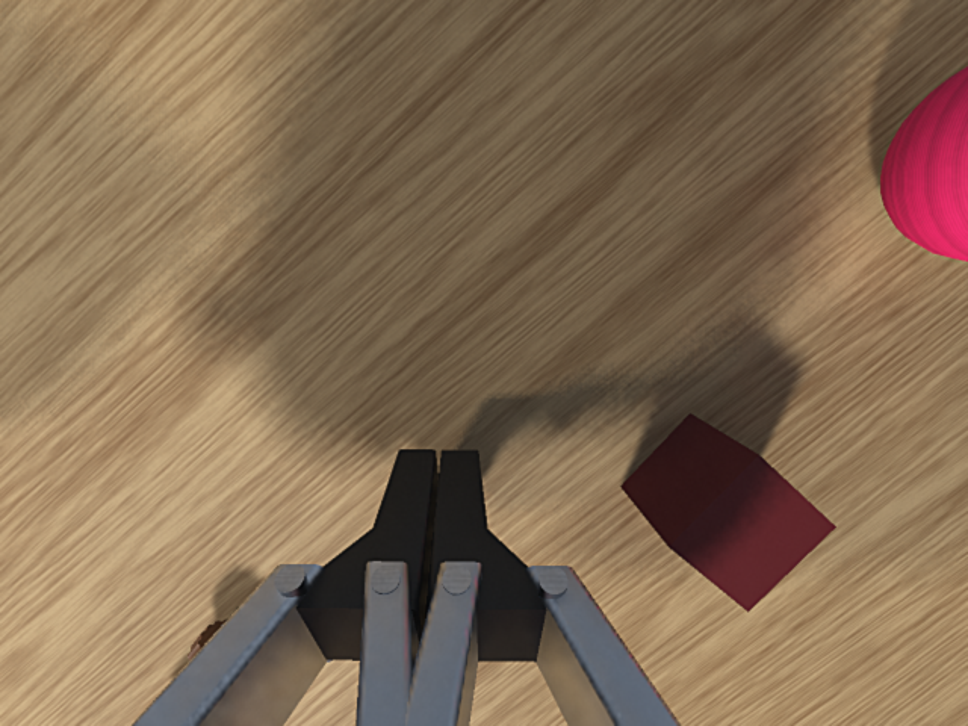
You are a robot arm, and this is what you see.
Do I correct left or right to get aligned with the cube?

right

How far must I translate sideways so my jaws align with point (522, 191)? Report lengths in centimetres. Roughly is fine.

right: 2

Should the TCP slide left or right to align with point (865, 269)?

right

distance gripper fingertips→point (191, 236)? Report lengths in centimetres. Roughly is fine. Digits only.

7

